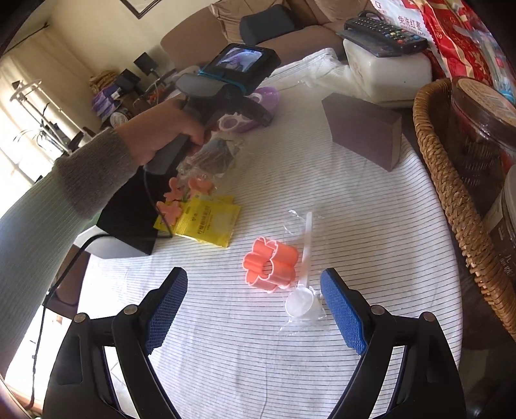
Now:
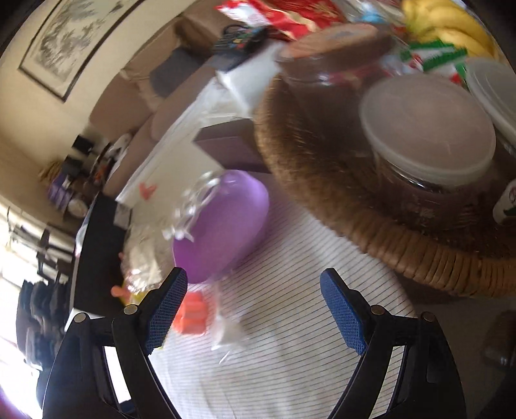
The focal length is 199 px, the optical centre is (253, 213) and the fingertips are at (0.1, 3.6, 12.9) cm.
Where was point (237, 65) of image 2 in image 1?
[389, 56]
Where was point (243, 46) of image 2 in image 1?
[403, 44]
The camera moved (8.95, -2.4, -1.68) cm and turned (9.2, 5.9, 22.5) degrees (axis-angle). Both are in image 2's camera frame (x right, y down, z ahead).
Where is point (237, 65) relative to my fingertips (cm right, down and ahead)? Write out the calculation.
Match in image 1: (389, 56)
Lens distortion: too large to triangulate
Estimated depth ≈ 20.1 cm
Right of the camera ≈ -2.0 cm
Down from the camera ≈ -18.9 cm
From the fingertips = (right, down, depth) - fingertips = (-2.0, -18.9, 20.1) - (0.1, 3.6, 12.9) = (-2.1, -22.5, 7.2) cm
Between the fingers? no
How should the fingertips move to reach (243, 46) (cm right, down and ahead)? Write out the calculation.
Match in image 1: (403, 44)
Lens distortion: too large to triangulate
Estimated depth ≈ 17.7 cm
Right of the camera ≈ -1.2 cm
Down from the camera ≈ -20.2 cm
From the fingertips = (right, down, depth) - fingertips = (-1.2, -20.2, 17.7) - (0.1, 3.6, 12.9) = (-1.3, -23.8, 4.8) cm
Between the fingers? no
